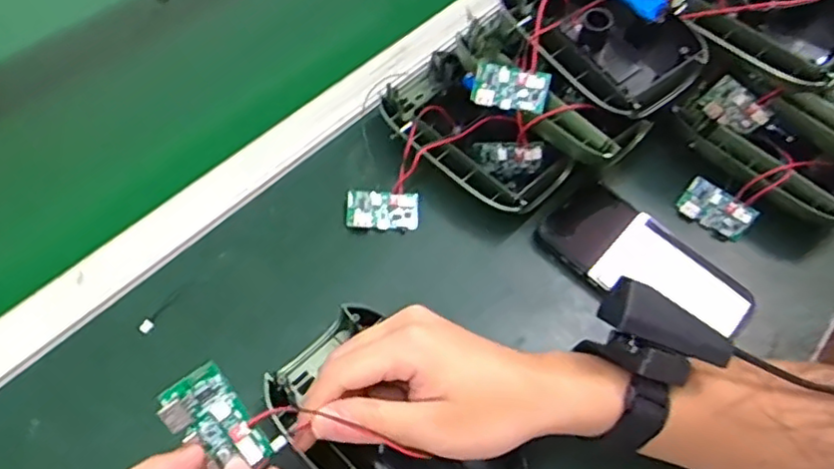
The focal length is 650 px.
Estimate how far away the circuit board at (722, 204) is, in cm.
53.0
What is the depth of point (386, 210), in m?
0.51
